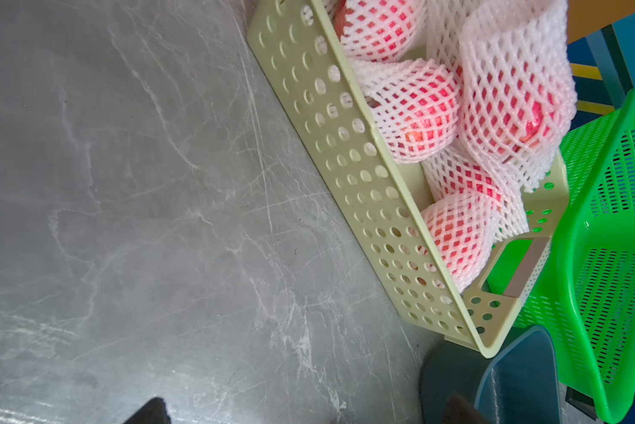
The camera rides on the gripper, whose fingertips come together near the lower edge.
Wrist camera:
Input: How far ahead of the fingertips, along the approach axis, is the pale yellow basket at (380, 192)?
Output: 124 mm more.
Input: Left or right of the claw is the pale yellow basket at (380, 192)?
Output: Right, judging by the image.
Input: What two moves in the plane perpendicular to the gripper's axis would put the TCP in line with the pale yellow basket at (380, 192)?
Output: It's 49 mm right and 35 mm up.
